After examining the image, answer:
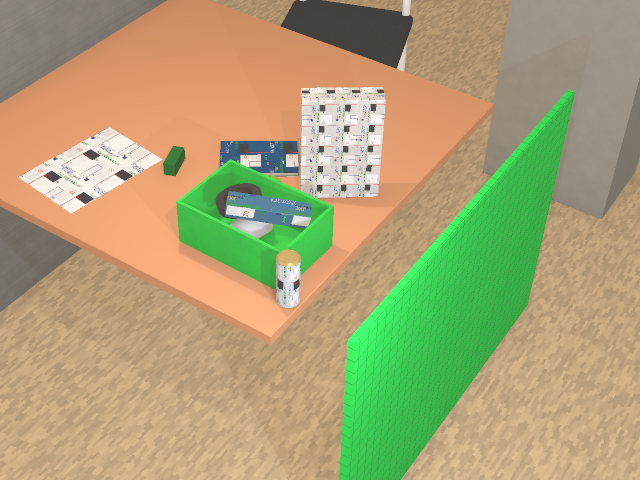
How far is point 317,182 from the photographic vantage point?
2570mm

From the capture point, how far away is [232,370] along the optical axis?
3070mm

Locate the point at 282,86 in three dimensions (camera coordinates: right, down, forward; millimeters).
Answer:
(-106, -436, 2974)

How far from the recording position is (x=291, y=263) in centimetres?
222.4

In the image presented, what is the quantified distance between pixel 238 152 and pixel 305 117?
1.095ft

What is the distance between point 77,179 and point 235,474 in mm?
883

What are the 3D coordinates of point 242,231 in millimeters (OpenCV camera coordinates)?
(-171, -19, 2318)

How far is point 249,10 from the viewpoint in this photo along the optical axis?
465.5 centimetres

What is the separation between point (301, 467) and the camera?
281.8 centimetres

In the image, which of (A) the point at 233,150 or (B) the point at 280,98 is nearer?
(A) the point at 233,150

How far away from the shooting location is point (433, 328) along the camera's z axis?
250.1 cm

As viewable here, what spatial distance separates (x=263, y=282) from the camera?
2.364m

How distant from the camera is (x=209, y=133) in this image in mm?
2795

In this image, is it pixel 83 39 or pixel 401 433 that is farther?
pixel 83 39

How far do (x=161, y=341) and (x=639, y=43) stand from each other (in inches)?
67.17

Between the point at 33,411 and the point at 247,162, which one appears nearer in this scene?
the point at 247,162

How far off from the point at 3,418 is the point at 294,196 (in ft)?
3.678
